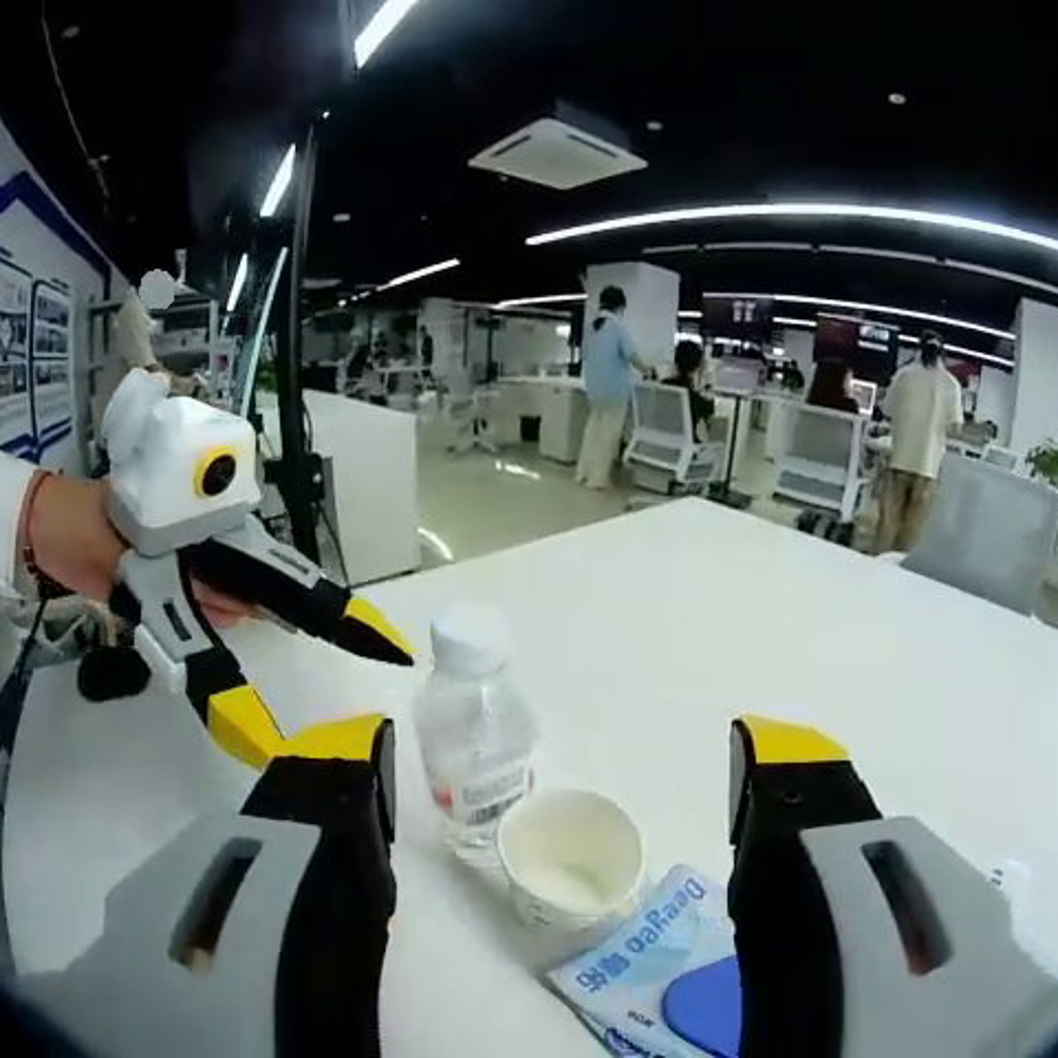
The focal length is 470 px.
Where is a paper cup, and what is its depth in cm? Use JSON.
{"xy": [567, 843], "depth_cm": 17.6}
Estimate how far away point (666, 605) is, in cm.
54.4
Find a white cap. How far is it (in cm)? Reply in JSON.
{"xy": [470, 638], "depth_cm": 17.9}
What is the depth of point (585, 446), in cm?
364.0
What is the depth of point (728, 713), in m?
0.363
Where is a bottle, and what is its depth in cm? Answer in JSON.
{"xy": [474, 726], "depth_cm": 18.3}
